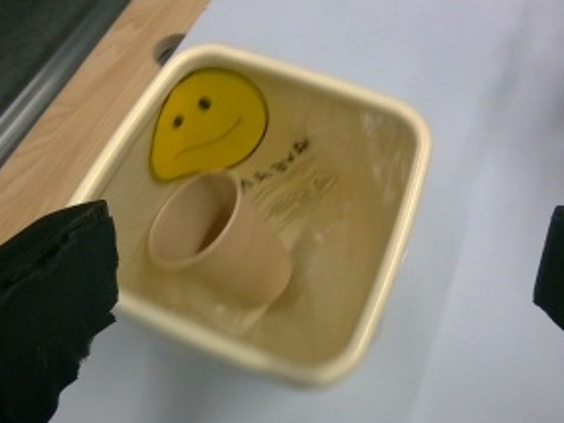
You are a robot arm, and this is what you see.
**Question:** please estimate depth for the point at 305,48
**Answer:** 43.6 centimeters

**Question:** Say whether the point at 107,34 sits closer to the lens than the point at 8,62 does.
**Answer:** yep

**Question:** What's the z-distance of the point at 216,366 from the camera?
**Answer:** 32.3 centimeters

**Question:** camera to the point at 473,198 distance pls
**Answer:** 36.8 centimeters

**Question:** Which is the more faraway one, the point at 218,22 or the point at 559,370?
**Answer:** the point at 218,22

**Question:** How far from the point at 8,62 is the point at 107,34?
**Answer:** 107.5 centimeters

